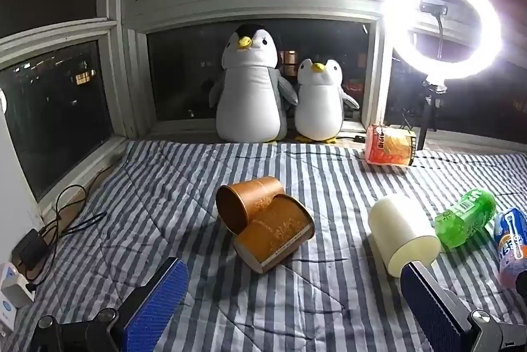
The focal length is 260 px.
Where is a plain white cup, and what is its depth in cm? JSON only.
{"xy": [403, 234], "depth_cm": 27.5}
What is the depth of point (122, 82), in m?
0.581
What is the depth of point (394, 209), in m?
0.312
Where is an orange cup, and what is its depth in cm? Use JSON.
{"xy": [285, 224], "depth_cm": 29.8}
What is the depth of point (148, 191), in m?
0.439
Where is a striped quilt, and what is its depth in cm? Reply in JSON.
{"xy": [318, 341], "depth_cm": 22.9}
